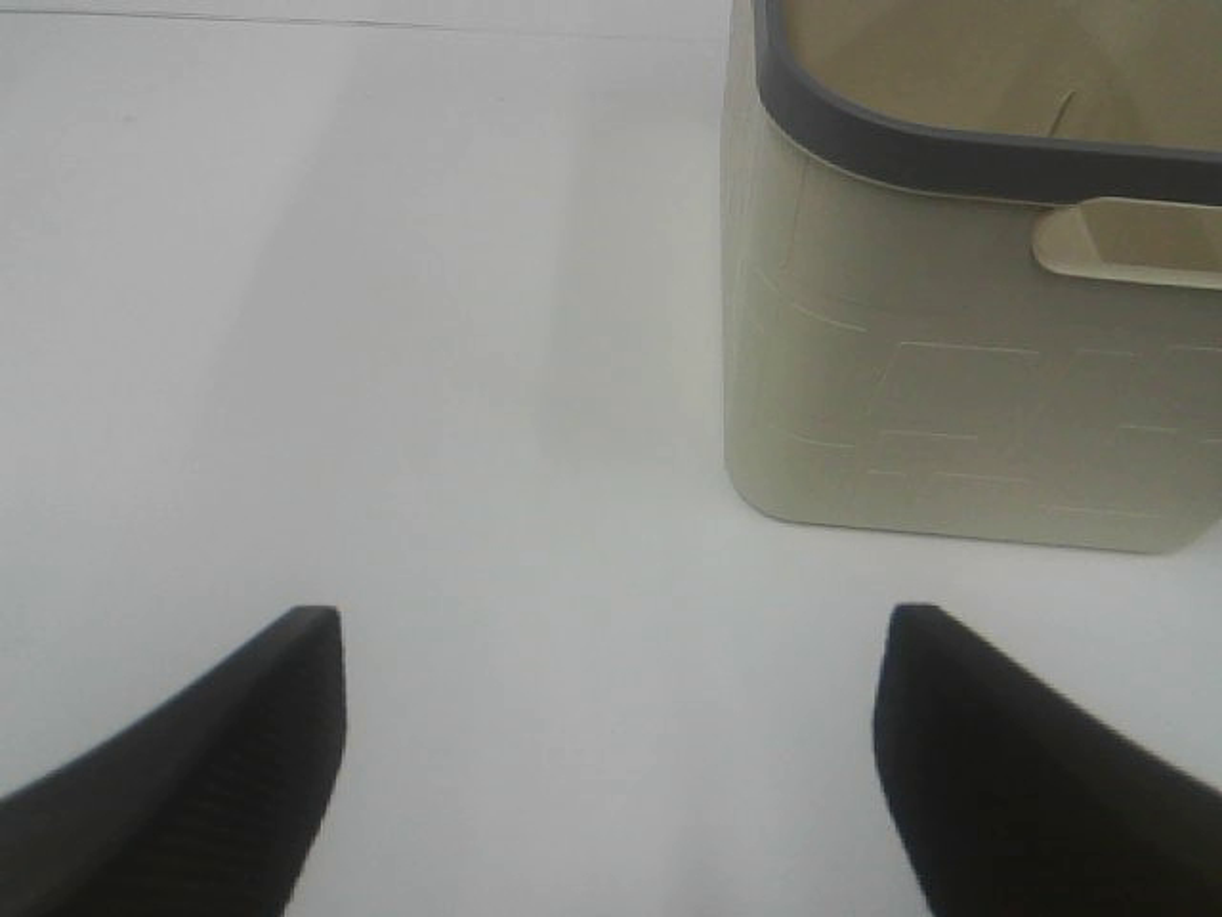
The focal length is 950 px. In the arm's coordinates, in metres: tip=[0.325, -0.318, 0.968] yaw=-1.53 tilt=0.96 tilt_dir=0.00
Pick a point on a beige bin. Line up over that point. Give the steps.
Beige bin: pixel (974, 325)
Where the gripper would land: below the image
Gap right in the image ≈ 0.128 m
Gap up in the image ≈ 0.156 m
Image right, in the arm's axes = (cos(yaw), sin(yaw)) = (cos(-1.53), sin(-1.53)) = (0.041, -0.999)
Image up, in the arm's axes = (-sin(yaw), cos(yaw)) = (0.999, 0.041)
Move = gap right · image right + gap up · image up = 0.128 · (0.041, -0.999) + 0.156 · (0.999, 0.041) = (0.161, -0.121) m
New position = tip + move = (0.325, -0.318) + (0.161, -0.121) = (0.486, -0.439) m
Length of the move = √(0.161² + (-0.121)²) = 0.201 m
Lined up before the move (within 0.02 m)? 0.201 ≥ 0.02, so no
